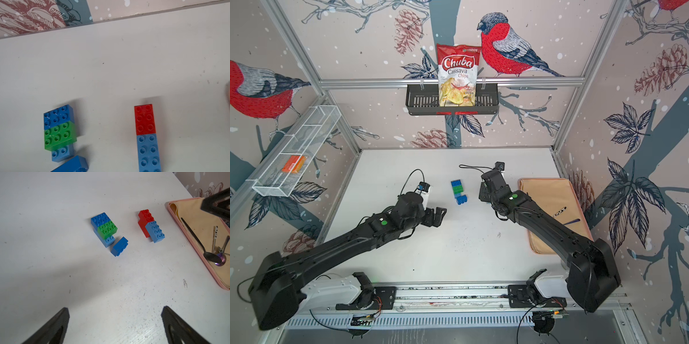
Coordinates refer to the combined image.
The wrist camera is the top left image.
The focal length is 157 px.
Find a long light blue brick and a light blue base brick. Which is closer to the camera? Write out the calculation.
Long light blue brick: at (150, 159), depth ≈ 23.0 cm
Light blue base brick: at (61, 152), depth ≈ 26.7 cm
Depths: 23.0 < 26.7
Closer: long light blue brick
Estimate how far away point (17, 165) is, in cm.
29.1
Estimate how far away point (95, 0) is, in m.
0.450
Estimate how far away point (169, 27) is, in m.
0.407
